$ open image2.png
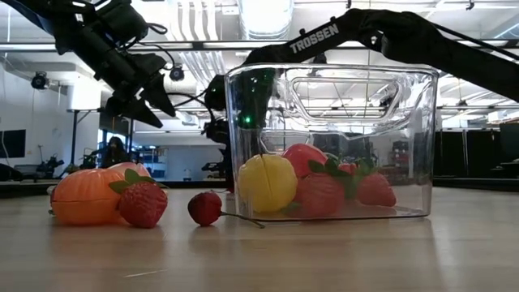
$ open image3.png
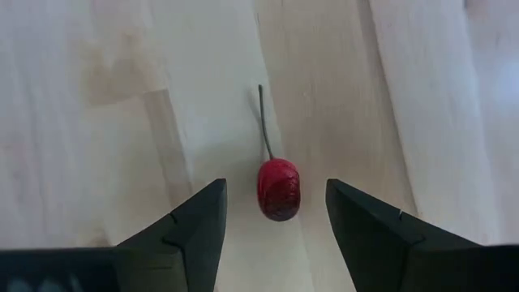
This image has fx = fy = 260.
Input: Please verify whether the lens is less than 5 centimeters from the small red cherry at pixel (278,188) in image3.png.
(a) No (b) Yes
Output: (a) No
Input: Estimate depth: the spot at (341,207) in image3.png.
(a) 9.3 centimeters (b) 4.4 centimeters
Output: (a) 9.3 centimeters
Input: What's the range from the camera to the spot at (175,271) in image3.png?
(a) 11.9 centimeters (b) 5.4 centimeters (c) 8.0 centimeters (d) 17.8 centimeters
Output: (b) 5.4 centimeters
